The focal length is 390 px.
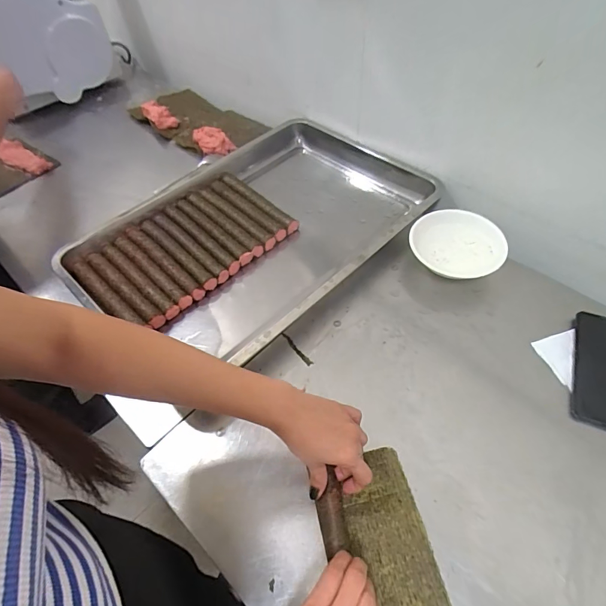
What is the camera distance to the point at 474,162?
0.64 m

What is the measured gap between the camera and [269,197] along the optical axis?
763 millimetres

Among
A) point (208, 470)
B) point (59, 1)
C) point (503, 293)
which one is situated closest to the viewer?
point (208, 470)

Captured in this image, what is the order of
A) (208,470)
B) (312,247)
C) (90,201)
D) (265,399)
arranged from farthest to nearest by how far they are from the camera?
(90,201)
(312,247)
(208,470)
(265,399)

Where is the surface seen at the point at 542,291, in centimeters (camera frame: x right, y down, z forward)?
(36.2, -1.8, 59.0)

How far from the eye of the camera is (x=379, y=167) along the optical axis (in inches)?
29.86

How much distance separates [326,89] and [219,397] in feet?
2.43

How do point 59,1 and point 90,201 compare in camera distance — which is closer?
point 90,201

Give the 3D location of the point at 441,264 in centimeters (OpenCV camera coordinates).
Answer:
(21.7, -6.0, 61.2)

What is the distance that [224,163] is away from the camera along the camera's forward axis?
80.0 cm

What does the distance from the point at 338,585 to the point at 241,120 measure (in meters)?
0.91

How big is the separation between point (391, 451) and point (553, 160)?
0.47 m

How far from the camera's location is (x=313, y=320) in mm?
584

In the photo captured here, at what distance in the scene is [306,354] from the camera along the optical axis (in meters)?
0.55

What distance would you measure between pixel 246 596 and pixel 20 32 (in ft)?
4.03

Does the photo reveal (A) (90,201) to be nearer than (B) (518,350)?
No

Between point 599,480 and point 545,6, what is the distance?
0.55 metres

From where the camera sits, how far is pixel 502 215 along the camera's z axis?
645 mm

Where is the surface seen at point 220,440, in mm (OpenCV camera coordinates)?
(-102, 171, 488)

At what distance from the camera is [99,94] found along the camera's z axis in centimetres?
103.2

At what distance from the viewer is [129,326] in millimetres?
356

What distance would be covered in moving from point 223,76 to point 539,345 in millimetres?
927
